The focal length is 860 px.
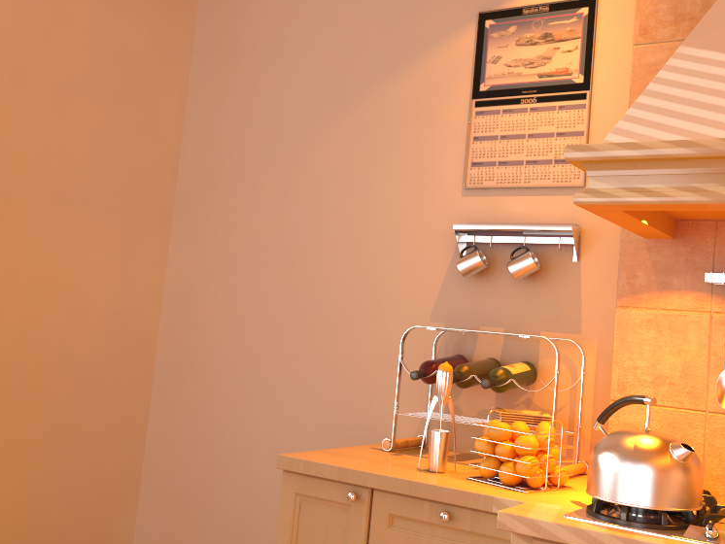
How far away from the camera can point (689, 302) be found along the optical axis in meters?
2.22

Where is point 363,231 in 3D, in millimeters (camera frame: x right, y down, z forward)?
(6, -142, 3038)

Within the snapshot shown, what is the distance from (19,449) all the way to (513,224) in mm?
1871

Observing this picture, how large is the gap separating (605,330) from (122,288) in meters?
1.88

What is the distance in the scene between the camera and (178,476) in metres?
3.41

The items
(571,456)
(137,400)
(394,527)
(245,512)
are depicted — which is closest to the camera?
(394,527)

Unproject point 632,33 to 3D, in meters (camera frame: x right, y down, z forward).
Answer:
(0.82, -0.72, 2.55)

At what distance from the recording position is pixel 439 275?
2.84 m

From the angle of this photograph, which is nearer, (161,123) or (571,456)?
(571,456)

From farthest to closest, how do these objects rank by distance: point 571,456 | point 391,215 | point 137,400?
point 137,400
point 391,215
point 571,456

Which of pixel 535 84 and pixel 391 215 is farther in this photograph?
pixel 391 215

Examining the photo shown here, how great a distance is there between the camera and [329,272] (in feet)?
10.2

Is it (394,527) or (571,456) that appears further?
(571,456)

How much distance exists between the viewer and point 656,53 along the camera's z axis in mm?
2346

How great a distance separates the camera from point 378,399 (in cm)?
293

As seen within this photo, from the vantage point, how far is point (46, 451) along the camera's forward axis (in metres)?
3.17

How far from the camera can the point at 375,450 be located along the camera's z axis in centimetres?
259

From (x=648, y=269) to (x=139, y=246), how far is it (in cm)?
203

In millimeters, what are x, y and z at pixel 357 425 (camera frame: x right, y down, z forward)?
(-17, 525, 2964)

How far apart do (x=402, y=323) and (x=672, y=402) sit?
0.97m

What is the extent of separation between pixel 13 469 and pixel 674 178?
2426 mm

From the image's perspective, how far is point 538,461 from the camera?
209 cm

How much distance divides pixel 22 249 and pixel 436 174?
1454 mm
